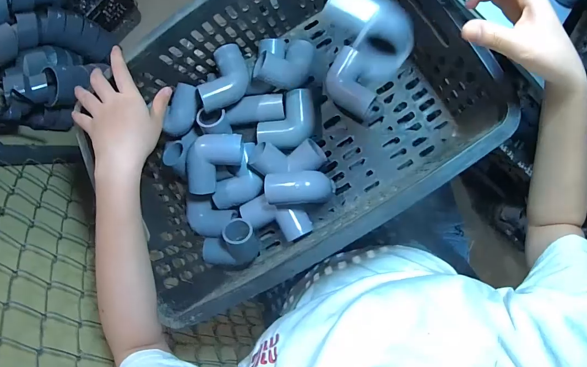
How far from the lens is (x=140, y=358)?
11.25 inches

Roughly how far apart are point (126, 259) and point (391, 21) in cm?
33.7

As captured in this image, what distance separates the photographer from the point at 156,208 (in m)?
0.458

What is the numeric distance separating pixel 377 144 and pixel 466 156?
19.8 centimetres

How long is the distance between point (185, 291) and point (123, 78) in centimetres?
27.3

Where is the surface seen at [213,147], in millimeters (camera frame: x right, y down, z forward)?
(-105, -46, 436)

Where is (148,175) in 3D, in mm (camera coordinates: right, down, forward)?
(-219, -7, 480)

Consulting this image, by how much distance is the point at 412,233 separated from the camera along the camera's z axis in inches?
18.55

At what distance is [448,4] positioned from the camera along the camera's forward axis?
280mm

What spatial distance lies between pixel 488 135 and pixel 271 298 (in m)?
0.399

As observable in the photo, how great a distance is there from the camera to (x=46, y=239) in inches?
19.42

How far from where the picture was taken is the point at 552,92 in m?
0.227

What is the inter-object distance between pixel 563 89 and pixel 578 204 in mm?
147

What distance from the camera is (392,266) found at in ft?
1.327

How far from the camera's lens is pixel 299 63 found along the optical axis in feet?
1.481

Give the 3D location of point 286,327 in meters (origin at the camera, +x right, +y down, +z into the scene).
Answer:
(-0.008, 0.143, 0.315)

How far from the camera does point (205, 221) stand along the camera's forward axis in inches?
19.03
